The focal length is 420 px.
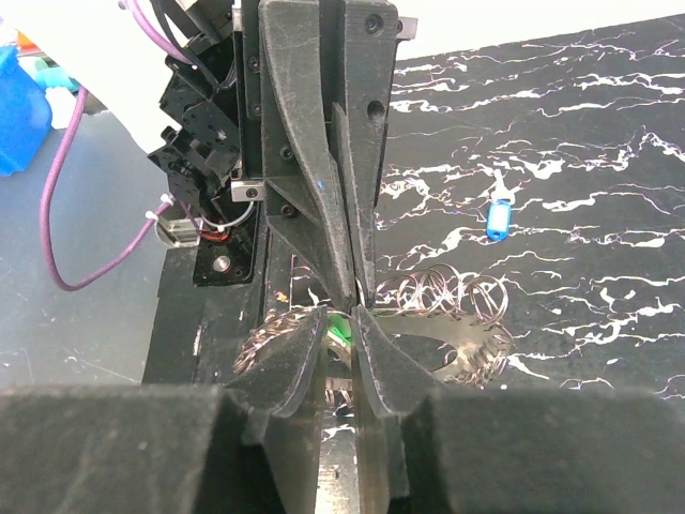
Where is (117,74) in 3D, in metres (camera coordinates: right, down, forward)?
(-0.181, -0.149, 0.332)

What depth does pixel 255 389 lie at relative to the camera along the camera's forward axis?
0.252 ft

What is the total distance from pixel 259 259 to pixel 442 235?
20.5 cm

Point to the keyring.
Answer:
[471,356]

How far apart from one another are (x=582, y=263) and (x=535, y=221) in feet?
0.21

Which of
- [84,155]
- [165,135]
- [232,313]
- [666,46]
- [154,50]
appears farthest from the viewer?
[84,155]

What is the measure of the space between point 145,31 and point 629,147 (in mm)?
491

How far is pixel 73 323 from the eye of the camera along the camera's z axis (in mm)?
475

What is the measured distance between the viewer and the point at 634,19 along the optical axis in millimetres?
567

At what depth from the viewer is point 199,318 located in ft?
1.48

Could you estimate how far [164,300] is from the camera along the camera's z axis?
1.540 feet

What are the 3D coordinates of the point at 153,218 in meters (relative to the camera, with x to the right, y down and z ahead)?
(-0.240, -0.054, 0.530)

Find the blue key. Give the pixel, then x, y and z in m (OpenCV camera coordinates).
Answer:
(495,222), at (0.158, -0.041, 0.436)

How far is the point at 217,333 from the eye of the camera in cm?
44.0

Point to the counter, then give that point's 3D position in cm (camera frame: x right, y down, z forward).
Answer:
[599, 160], at (28.6, -11.3, 46.3)

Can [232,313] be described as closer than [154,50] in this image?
No

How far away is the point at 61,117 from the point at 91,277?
0.34 metres

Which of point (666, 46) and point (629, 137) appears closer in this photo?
point (629, 137)

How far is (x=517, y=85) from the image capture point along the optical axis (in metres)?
0.54

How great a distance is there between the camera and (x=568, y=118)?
50.0 centimetres
